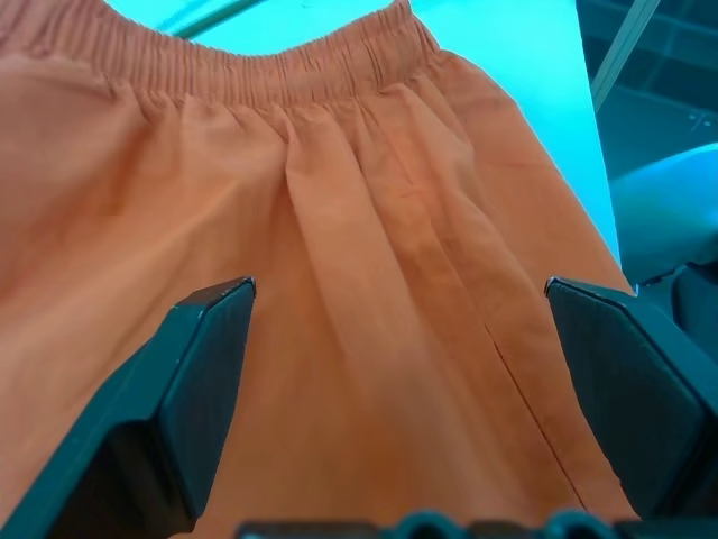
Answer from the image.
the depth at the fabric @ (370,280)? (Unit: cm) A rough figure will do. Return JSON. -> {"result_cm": 13}
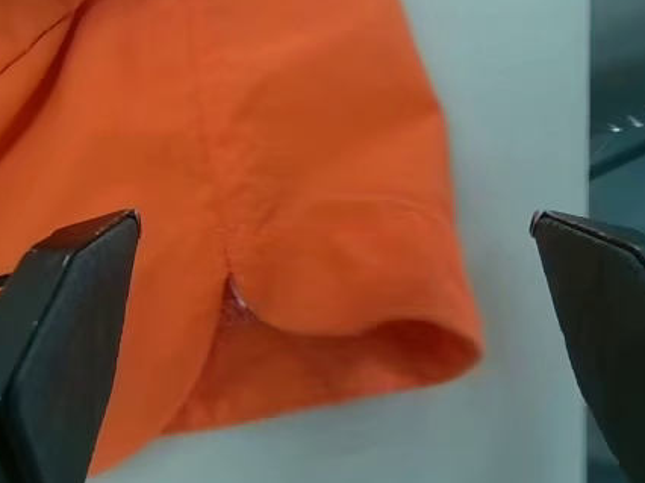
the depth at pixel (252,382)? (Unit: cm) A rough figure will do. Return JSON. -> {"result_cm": 13}
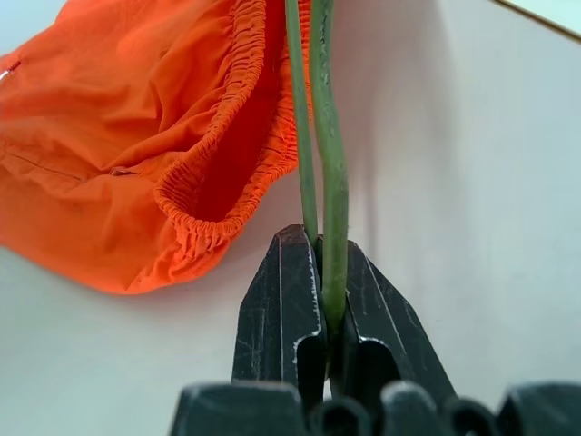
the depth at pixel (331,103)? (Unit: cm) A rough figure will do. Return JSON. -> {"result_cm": 7}
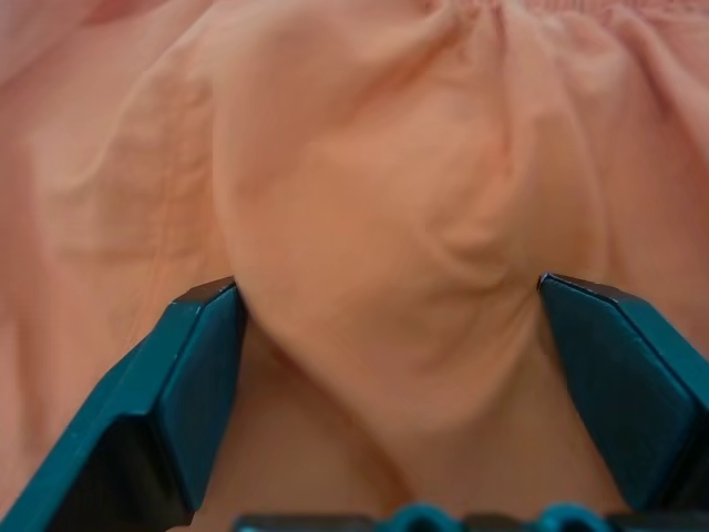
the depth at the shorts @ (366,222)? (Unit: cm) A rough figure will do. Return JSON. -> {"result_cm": 9}
